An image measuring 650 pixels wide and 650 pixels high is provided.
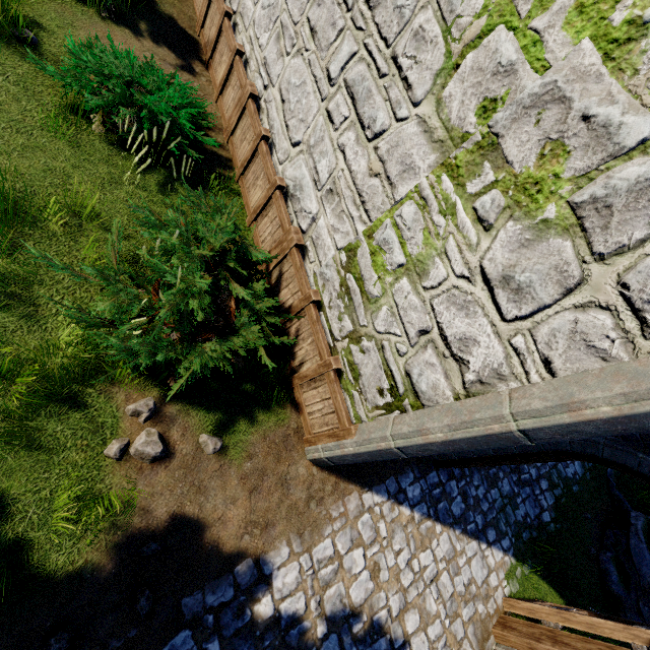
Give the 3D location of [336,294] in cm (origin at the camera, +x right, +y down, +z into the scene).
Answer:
(16, -43, 453)

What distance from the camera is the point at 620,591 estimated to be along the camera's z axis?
8008mm

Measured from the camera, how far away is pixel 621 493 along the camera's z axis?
33.7 ft

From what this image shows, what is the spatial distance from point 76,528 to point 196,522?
1.15 meters

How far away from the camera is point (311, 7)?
15.3 ft

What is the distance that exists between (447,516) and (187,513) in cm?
482

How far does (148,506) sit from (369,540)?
3.26m

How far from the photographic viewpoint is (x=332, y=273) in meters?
4.57

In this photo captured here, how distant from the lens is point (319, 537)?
4.54 metres

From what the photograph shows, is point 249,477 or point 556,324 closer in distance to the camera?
point 556,324

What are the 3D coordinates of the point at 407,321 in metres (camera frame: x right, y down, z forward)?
(0.93, -0.04, 3.66)

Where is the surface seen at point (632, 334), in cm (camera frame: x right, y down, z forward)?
(214, 7, 226)

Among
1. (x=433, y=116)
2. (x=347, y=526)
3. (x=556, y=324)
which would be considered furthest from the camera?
(x=347, y=526)

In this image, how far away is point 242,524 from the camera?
4.03m

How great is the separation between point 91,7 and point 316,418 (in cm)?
803

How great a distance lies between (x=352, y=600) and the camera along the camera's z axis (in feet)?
14.7

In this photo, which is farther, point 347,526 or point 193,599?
point 347,526

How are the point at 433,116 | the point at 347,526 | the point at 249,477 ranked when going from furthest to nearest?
the point at 347,526 > the point at 249,477 > the point at 433,116

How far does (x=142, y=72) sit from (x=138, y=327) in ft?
14.5

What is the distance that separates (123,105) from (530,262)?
573 cm

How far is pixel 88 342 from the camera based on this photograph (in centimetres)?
353

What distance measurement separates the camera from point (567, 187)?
250 cm
